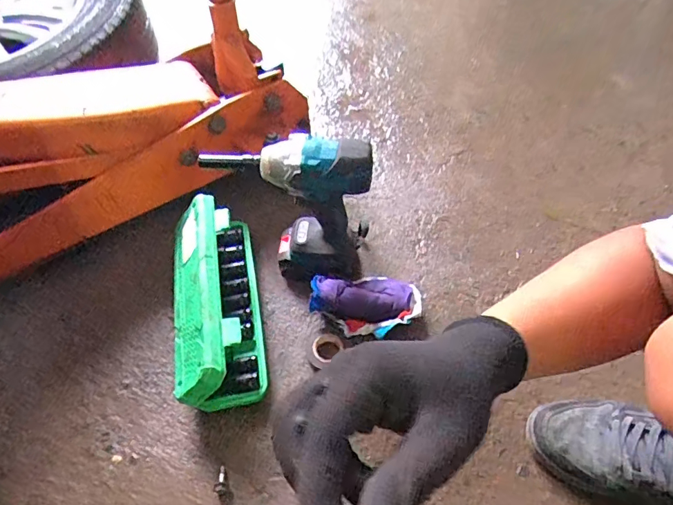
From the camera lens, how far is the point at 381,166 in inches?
33.01

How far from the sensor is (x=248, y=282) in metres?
0.68

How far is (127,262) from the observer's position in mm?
744

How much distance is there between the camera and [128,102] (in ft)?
2.40

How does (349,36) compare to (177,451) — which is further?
(349,36)

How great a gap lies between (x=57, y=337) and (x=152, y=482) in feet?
0.87

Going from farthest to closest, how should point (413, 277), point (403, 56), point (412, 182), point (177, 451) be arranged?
point (403, 56) → point (412, 182) → point (413, 277) → point (177, 451)

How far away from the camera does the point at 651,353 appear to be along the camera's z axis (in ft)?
0.86

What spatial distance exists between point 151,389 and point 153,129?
1.189 ft

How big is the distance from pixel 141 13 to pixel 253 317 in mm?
659

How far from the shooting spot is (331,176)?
530 millimetres

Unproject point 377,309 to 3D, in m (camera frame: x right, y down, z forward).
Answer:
(0.056, 0.078, 0.637)

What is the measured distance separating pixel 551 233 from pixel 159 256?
61.7cm

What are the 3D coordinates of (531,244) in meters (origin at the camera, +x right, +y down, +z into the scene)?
(0.300, -0.012, 0.719)

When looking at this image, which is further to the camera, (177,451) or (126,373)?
(126,373)

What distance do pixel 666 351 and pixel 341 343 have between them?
0.43 meters

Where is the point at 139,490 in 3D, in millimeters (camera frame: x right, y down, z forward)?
(-233, 281, 552)

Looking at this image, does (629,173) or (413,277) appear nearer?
(413,277)

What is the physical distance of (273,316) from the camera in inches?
26.49

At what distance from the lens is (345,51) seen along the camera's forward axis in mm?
1024

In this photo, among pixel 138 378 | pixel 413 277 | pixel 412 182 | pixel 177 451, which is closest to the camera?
pixel 177 451

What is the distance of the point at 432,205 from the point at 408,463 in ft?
1.98

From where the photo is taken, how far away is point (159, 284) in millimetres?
717
